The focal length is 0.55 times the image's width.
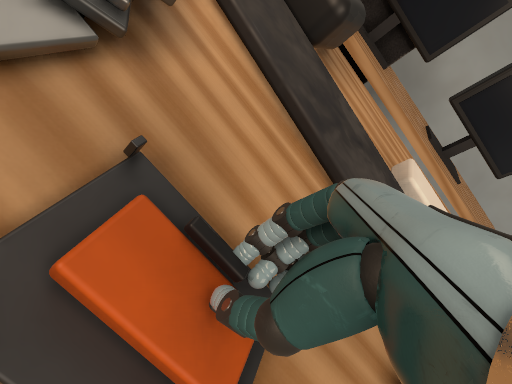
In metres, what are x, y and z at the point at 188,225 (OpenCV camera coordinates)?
(-0.034, 0.017, 0.144)

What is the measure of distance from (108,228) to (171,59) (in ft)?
0.56

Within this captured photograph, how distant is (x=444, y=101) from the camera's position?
195.8 cm

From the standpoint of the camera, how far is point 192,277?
0.14 meters

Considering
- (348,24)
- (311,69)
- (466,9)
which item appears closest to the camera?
(311,69)

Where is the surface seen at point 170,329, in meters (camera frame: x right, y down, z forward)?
(-0.036, 0.058, 0.123)

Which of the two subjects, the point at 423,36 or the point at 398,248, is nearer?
the point at 398,248

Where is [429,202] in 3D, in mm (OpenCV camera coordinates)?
(290, 18, 484)

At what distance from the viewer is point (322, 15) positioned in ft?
1.48

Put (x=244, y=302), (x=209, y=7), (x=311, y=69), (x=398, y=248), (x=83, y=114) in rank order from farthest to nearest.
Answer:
(x=311, y=69) > (x=209, y=7) > (x=83, y=114) > (x=244, y=302) > (x=398, y=248)

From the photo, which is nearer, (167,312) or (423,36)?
(167,312)

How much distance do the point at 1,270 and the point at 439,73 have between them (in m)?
2.34

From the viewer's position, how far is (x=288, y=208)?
0.14 meters

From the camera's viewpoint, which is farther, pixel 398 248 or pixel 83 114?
pixel 83 114

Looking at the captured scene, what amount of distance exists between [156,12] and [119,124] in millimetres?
137

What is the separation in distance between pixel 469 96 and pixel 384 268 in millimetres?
1432

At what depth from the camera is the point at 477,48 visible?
1.75 meters

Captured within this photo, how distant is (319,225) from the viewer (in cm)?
14.7

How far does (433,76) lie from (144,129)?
223.7 centimetres

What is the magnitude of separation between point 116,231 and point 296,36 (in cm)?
40.7

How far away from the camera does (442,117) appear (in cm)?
201.3

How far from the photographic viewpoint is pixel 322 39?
48.1cm

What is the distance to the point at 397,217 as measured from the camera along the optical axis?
79mm
